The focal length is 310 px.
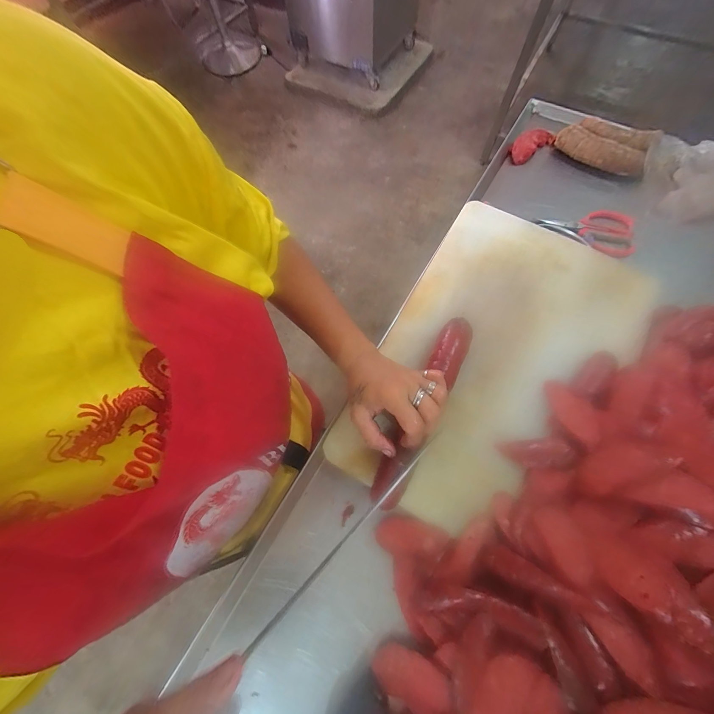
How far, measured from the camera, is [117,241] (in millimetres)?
156

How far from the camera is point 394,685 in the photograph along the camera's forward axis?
29.6 centimetres

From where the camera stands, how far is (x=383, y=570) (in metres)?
0.336

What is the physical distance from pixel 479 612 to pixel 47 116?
0.456m

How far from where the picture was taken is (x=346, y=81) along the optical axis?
1.927 m

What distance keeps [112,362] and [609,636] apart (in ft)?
1.333

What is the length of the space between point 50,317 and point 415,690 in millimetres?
411

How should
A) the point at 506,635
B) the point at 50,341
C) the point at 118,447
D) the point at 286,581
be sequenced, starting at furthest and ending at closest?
the point at 286,581 → the point at 506,635 → the point at 118,447 → the point at 50,341

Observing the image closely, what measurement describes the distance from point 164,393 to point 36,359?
2.23 inches

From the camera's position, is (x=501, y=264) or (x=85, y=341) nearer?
(x=85, y=341)

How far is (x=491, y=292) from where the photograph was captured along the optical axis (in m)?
0.428

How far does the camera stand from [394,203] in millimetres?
1530

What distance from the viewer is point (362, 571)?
13.37 inches

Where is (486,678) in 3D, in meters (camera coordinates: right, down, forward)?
(0.108, 0.269, 0.258)

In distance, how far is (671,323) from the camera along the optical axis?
14.98 inches

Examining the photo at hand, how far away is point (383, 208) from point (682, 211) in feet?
4.036

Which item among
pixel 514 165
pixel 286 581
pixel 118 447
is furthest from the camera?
pixel 514 165

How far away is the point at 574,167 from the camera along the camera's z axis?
541 millimetres

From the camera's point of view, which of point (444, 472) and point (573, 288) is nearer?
point (444, 472)

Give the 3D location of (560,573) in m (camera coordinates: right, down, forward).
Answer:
(0.181, 0.192, 0.274)

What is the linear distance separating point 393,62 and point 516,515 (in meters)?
2.686

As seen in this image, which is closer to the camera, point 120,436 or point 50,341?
point 50,341

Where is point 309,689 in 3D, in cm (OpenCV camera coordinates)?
(-4.8, 33.2, 30.7)
